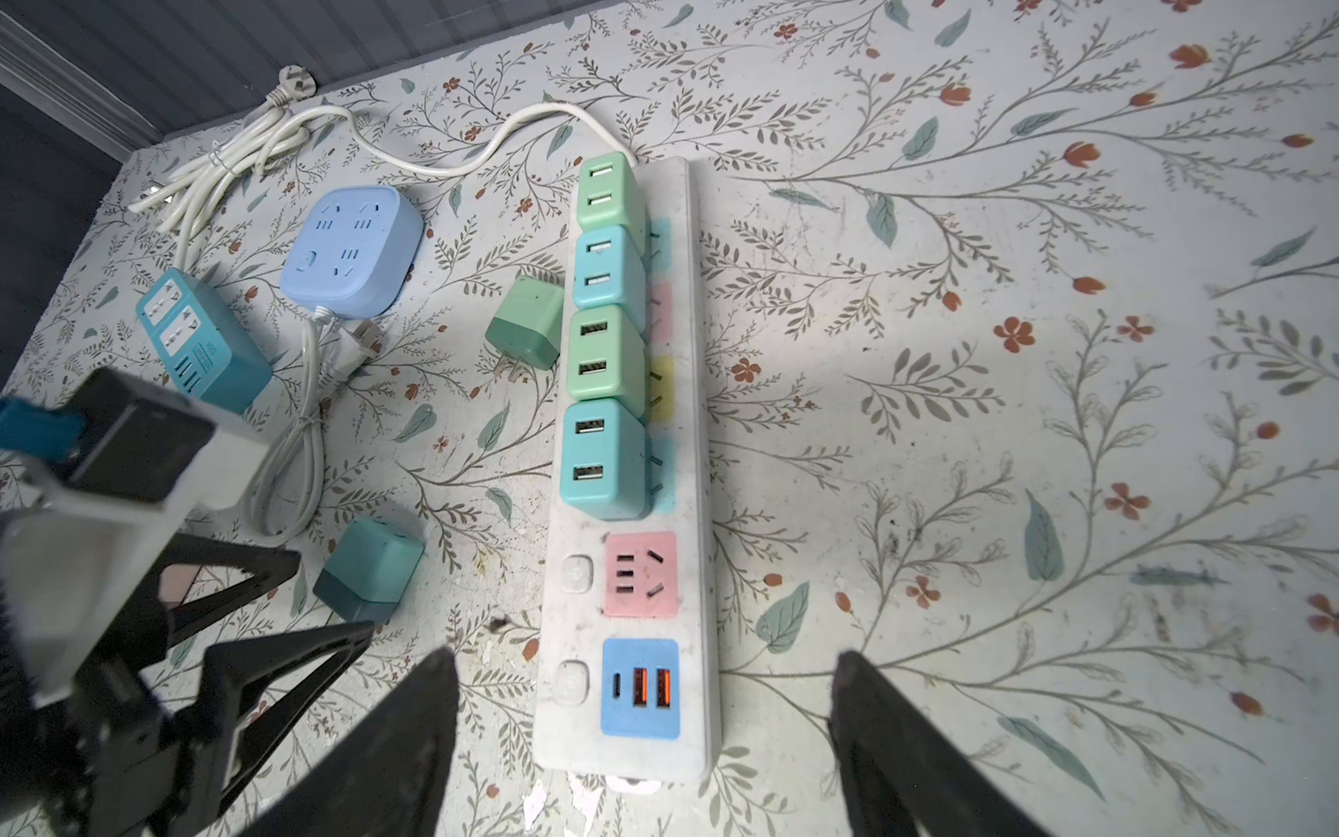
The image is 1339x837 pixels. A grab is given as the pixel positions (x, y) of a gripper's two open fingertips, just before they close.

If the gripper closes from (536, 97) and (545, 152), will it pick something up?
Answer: Yes

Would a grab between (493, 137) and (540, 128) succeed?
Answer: No

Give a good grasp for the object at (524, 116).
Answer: [[515, 162], [517, 104]]

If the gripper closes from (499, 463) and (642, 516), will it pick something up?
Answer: No

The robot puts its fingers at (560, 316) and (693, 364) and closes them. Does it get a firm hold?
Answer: Yes

